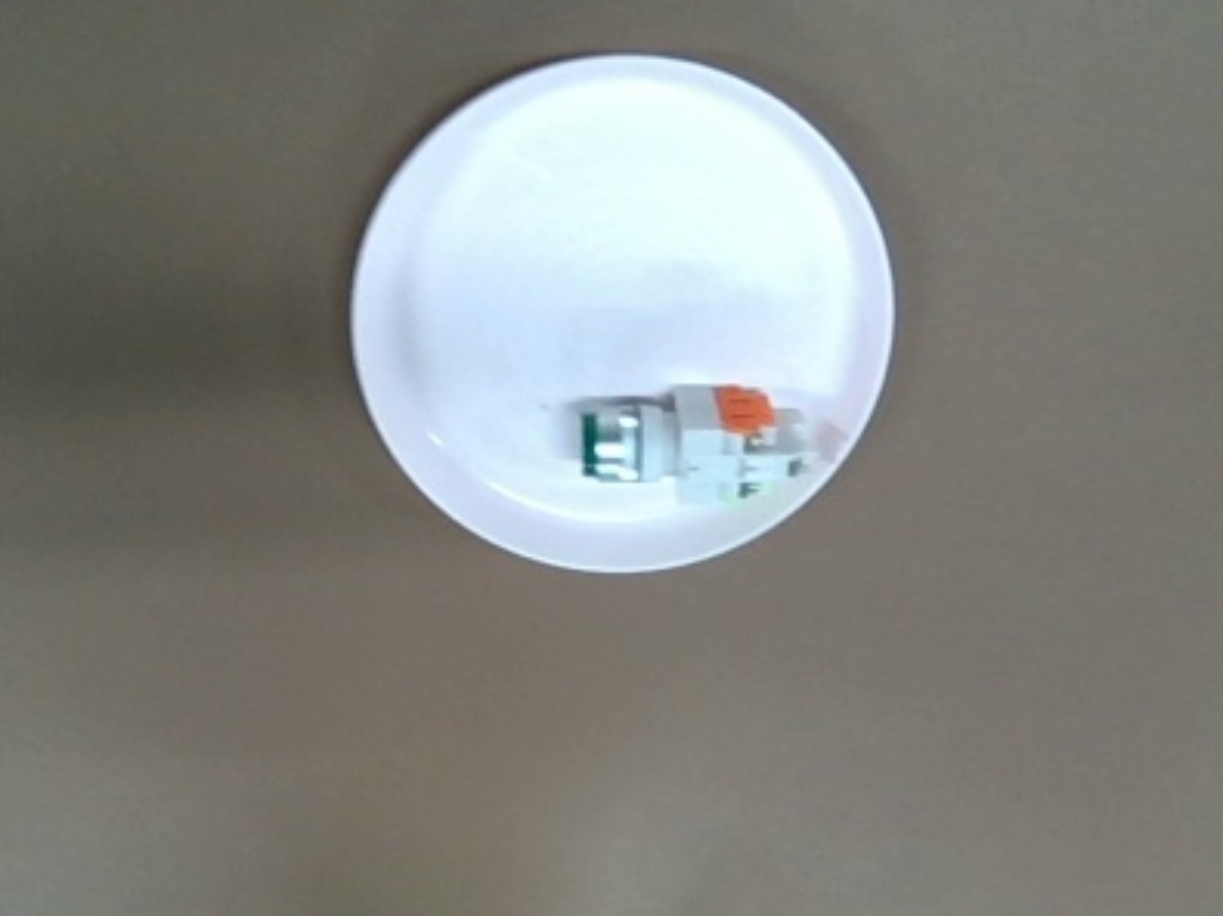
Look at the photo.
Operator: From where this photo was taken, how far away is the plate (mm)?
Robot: 401
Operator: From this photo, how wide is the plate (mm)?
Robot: 184
